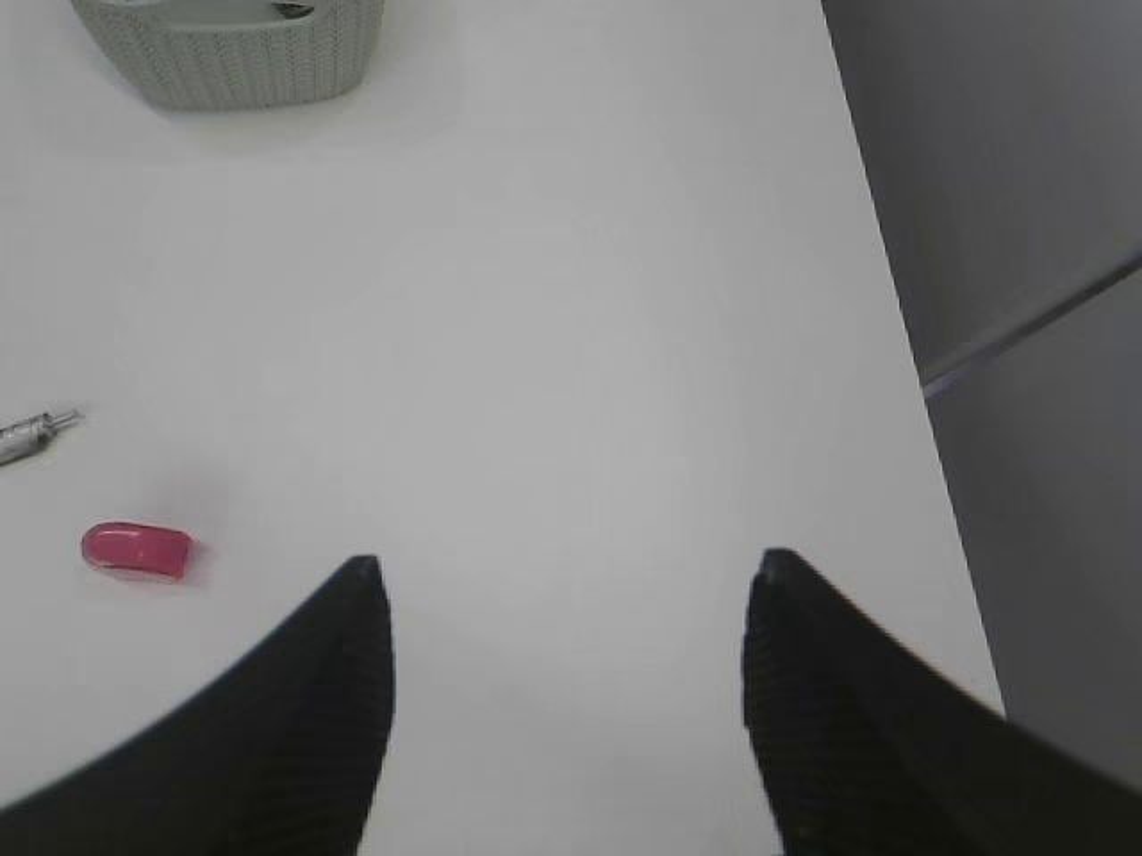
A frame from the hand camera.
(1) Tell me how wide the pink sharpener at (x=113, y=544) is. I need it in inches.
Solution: The physical width of the pink sharpener at (x=113, y=544) comes out to 0.7 inches.
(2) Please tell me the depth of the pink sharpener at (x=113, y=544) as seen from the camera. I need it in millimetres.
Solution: The distance between the lens and the pink sharpener at (x=113, y=544) is 357 millimetres.
